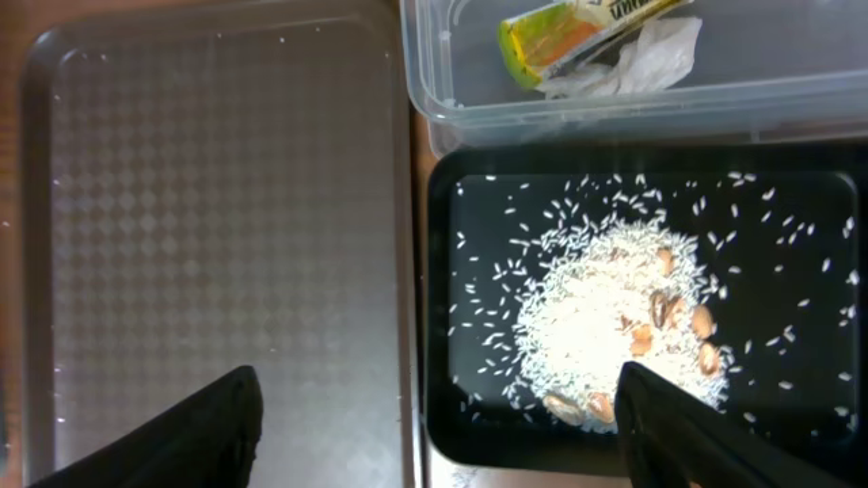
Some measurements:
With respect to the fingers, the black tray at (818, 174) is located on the right.
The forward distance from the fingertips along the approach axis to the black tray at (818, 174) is 19.0cm.
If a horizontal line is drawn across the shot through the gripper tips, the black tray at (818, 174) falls above it.
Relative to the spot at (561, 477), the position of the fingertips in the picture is higher.
